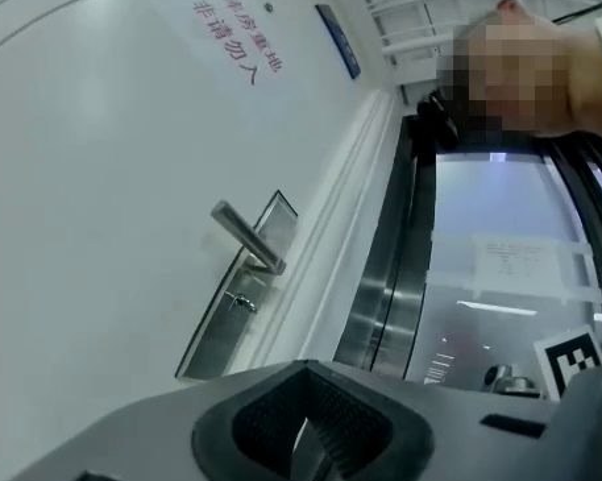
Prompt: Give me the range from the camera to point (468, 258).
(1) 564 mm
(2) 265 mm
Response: 1

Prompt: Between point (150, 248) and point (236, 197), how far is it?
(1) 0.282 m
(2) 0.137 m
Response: 2

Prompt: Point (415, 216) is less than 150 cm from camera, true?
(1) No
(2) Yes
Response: 2

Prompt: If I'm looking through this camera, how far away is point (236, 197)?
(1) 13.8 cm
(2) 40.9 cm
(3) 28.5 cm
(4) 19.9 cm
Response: 3

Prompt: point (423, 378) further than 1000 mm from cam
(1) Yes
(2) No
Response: 2

